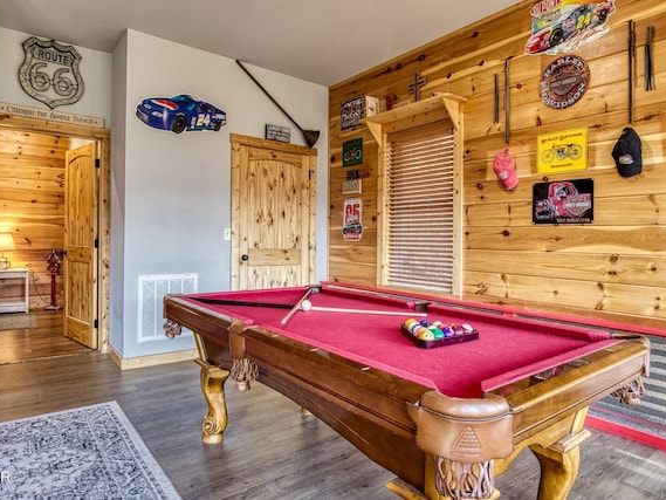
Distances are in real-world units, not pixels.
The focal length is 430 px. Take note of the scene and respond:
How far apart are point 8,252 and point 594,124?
7539mm

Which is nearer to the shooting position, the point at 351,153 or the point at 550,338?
the point at 550,338

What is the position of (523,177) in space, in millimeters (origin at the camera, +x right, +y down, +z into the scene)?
(1339, -509, 3056)

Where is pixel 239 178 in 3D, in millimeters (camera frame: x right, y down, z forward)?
(-938, -716, 4356)

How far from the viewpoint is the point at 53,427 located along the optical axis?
2.51m

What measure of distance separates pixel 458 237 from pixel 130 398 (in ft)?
8.87

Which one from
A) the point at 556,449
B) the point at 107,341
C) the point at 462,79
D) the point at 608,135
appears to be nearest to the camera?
the point at 556,449

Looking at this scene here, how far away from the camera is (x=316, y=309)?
225 cm

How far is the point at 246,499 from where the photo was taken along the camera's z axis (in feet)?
6.15

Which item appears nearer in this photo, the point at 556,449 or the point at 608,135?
the point at 556,449

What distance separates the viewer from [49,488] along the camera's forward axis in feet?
6.27

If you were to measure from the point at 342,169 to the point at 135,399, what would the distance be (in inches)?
118

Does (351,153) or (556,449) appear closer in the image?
(556,449)

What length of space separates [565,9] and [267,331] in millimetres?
2870

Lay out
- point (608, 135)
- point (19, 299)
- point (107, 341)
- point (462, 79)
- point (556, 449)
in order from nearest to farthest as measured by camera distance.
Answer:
point (556, 449) < point (608, 135) < point (462, 79) < point (107, 341) < point (19, 299)

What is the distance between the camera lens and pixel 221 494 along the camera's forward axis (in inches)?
74.9

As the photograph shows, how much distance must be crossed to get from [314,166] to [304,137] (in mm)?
334

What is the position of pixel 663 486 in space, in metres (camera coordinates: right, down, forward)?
(1.54, 1.10, 2.03)

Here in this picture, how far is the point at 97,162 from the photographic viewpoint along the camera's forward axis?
164 inches

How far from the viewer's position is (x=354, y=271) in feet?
15.1

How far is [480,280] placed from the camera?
334 centimetres

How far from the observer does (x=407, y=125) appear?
12.9 feet

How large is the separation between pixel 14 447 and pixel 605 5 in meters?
4.22
